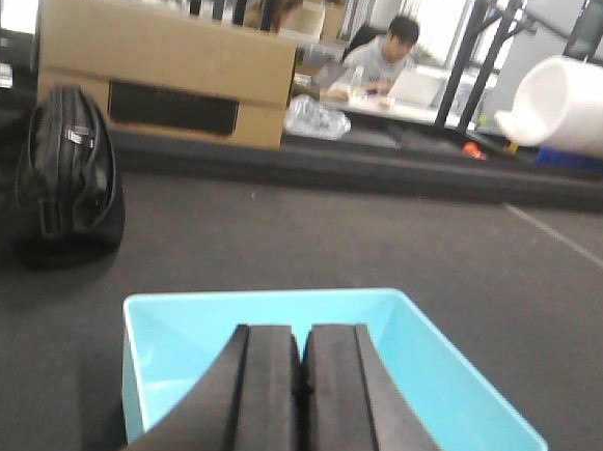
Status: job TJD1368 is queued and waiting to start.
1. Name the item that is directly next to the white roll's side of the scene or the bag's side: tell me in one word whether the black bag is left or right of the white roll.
Left
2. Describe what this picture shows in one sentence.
A dark gripper reaches toward an open light blue container on a black surface, with a black bag, a cardboard box, a white roll and a person in the background.
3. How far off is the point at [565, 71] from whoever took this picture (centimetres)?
Relative to the camera, the point at [565, 71] sits at a depth of 185.7 cm.
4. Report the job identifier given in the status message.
TJD1368
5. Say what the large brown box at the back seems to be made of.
It seems to be made of cardboard.
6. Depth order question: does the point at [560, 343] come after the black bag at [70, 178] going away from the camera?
yes
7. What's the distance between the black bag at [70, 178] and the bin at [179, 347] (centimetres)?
The real-world distance between the black bag at [70, 178] and the bin at [179, 347] is approximately 26.5 cm.
